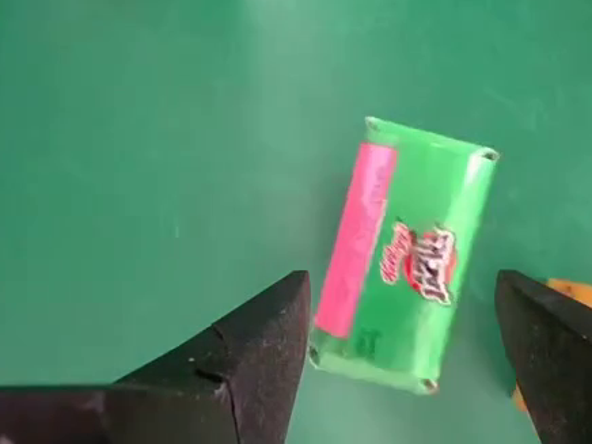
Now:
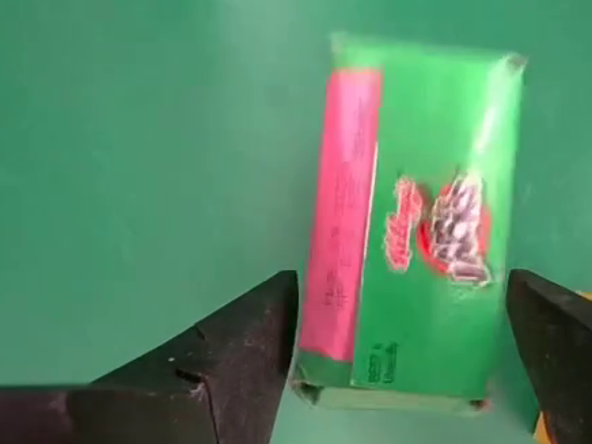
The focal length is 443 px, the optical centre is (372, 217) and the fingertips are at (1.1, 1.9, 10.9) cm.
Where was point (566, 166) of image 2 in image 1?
[547, 172]
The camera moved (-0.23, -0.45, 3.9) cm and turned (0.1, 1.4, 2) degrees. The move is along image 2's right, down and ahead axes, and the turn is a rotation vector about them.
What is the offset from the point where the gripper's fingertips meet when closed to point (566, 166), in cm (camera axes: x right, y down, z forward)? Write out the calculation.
Match in image 1: (547, 172)
Lens distortion: small
With the camera's turn undone = (547, 172) rotated by (-0.1, -1.4, -2) degrees = (533, 167)
Disparity in x = 533 - 566 = -33 px
Pixels from centre = 533 - 372 = 161 px
Depth = (focal length * move right - pixels from centre * move ahead) / disparity = (443 * (-0.23) - 161 * 3.9) / (-33) = (-101.89 - 627.9) / (-33) = -729.79 / (-33) = 22.1 cm
Right of the camera = (x - centre x) * depth / focal length = (566 - 372) * 22.1 / 443 = 9.7 cm
Down from the camera = (y - centre y) * depth / focal length = (166 - 217) * 22.1 / 443 = -2.5 cm
From the fingertips = (right, down, depth) - fingertips = (9.7, -2.5, 22.1) - (1.1, 1.9, 10.9) = (8.6, -4.4, 11.2) cm
Would the fingertips close on that exact spot? no
